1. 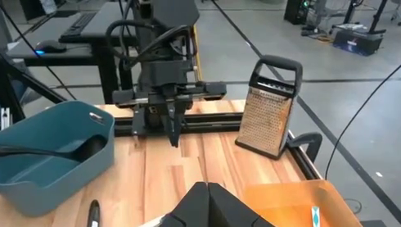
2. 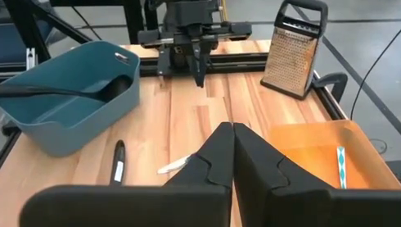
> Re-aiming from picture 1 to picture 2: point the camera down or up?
down
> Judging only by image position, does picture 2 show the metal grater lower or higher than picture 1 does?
higher
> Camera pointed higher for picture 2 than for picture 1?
no
